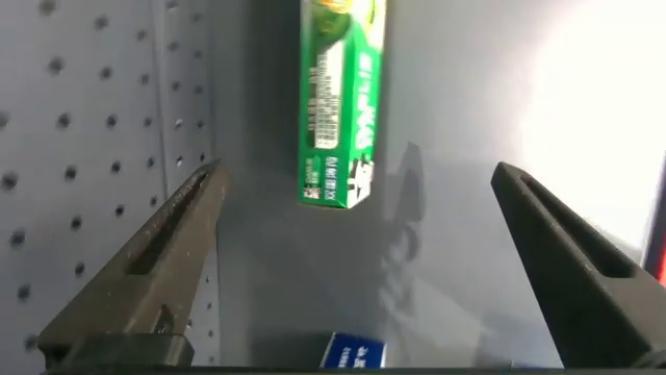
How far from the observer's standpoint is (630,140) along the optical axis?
0.634 ft

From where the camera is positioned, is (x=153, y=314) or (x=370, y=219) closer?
(x=153, y=314)

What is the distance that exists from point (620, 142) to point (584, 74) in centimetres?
4.4

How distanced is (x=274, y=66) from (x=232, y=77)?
3.4cm

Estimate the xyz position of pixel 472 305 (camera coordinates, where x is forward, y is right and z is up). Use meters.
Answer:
(0.228, 0.096, -0.077)

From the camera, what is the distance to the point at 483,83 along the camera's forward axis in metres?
0.21

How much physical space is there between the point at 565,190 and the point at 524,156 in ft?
0.10

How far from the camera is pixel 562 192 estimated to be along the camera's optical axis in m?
0.21

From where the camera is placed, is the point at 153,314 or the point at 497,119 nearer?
the point at 153,314

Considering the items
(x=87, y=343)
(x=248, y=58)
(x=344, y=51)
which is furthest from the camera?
(x=248, y=58)

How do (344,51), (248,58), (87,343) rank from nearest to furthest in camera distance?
(87,343)
(344,51)
(248,58)

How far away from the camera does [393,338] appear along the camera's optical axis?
0.25 meters

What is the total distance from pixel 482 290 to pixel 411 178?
0.09m

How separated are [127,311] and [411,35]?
0.716 ft

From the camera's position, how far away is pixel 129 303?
0.07 metres

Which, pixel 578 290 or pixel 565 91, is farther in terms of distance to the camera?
pixel 565 91

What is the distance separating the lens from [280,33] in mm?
244

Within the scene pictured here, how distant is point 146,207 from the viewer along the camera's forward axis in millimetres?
198

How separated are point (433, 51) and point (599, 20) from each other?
0.297 feet

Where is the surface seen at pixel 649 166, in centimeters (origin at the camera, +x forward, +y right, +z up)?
(19.1, 18.0, 1.3)

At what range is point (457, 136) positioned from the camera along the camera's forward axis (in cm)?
22.0

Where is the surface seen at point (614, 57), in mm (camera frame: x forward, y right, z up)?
(192, 160, 75)

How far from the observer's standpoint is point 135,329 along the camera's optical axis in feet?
0.22
